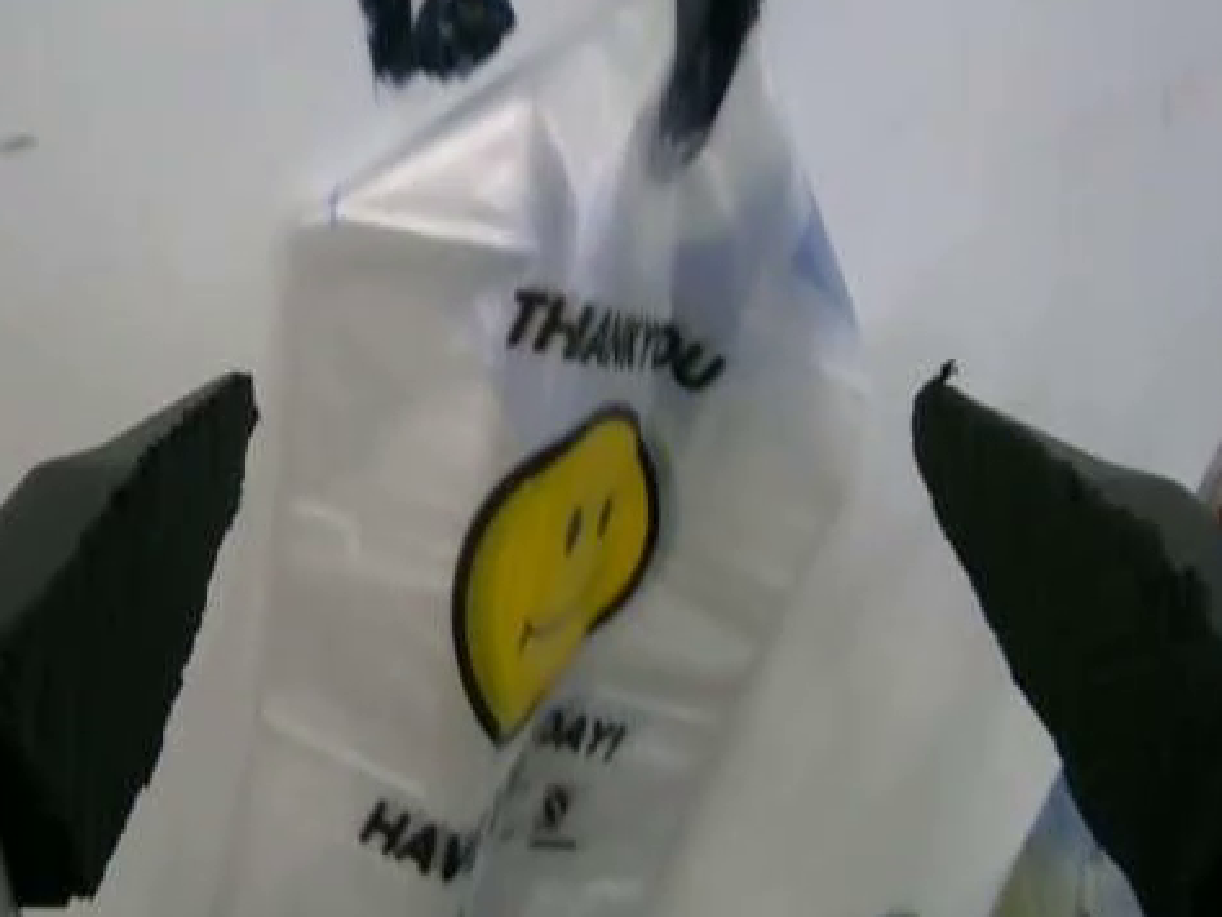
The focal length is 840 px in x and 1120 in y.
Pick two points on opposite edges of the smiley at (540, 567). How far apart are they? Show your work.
Physical span ≈ 13.2 cm
Edges: (458, 665), (645, 444)
Apparent span = √((645 − 458)² + (665 − 444)²) = 289 px
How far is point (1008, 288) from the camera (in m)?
0.474
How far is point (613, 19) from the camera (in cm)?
34.2
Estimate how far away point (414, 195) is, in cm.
32.5
